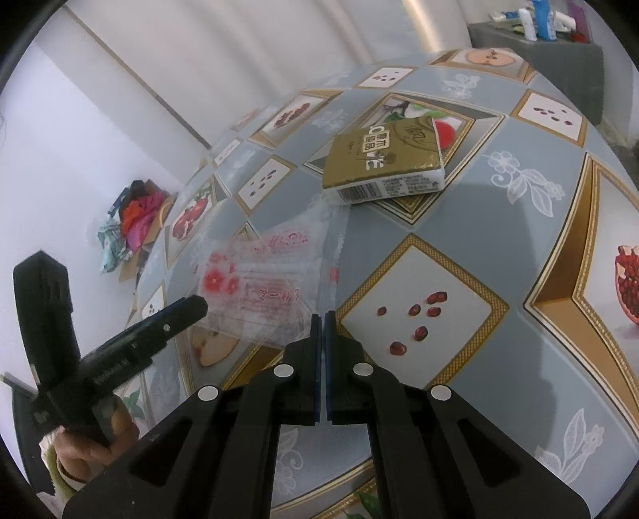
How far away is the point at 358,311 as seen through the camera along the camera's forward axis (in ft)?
0.370

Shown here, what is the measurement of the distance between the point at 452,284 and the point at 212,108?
1.253 metres

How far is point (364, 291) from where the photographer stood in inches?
4.57

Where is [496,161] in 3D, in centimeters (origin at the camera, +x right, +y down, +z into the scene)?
(9.6, -5.9, 10.9)

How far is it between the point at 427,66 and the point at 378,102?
92 millimetres

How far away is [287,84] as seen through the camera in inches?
32.98

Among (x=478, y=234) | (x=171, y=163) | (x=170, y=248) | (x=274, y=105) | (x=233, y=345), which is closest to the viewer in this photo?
(x=478, y=234)

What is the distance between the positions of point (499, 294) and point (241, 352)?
0.140 meters

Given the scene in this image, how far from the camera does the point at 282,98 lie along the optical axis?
336 mm

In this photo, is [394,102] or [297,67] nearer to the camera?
[394,102]

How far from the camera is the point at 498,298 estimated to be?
83 mm

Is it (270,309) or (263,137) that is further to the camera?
(263,137)

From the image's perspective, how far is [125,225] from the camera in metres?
0.852

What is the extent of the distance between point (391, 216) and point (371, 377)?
84mm

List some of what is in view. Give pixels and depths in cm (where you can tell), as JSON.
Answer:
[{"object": "fruit-patterned tablecloth", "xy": [499, 224], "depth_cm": 9.6}, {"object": "grey cabinet", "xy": [559, 48]}, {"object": "clear plastic wrapper", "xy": [260, 288]}]

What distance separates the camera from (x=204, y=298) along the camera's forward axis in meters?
0.168

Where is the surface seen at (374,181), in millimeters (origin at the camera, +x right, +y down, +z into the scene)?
(23, -42, 121)

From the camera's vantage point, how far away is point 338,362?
0.084 metres
